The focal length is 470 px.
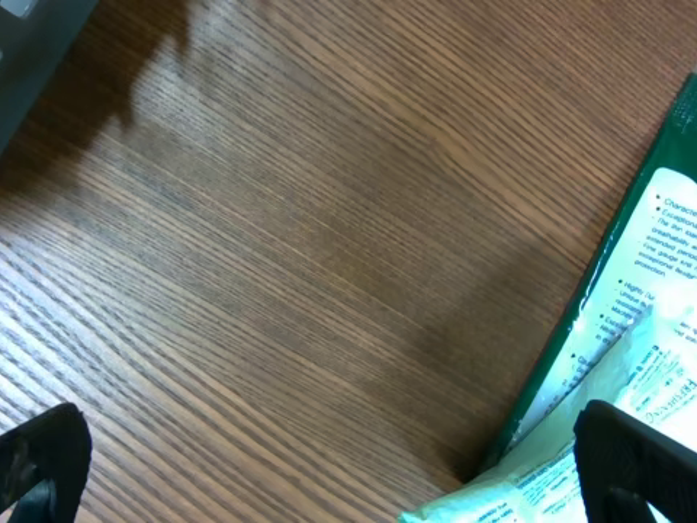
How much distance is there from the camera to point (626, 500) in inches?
3.04

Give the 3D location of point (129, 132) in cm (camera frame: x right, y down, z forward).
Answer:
(-8.3, -4.9, 17.6)

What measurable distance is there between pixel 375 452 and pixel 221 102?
0.151 m

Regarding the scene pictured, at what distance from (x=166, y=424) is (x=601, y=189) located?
7.77 inches

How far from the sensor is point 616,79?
184 millimetres

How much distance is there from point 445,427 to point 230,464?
8.9 centimetres

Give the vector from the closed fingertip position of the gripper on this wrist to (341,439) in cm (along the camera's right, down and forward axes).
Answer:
(0.1, 3.8, 9.7)

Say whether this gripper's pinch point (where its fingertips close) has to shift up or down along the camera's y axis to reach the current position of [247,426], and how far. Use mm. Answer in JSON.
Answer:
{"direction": "down", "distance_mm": 33}

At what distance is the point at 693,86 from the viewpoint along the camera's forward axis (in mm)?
185

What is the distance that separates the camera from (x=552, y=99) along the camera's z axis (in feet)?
0.602

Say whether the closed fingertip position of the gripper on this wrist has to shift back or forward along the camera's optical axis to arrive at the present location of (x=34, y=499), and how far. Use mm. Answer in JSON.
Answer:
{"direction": "back", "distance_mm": 21}

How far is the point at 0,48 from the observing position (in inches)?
5.50

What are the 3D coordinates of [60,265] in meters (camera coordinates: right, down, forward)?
(-0.112, 0.001, 0.179)

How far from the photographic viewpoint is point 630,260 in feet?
0.596

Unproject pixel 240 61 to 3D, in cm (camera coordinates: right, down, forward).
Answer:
(-4.1, -7.5, 17.6)

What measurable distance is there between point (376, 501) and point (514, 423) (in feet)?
0.214

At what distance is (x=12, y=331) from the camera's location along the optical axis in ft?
0.591

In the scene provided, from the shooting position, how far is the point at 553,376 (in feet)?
0.614

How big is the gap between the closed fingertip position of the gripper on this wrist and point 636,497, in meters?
0.053

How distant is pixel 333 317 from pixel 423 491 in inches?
3.26

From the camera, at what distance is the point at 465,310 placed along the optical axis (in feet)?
0.621

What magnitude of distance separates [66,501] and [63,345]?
119 millimetres
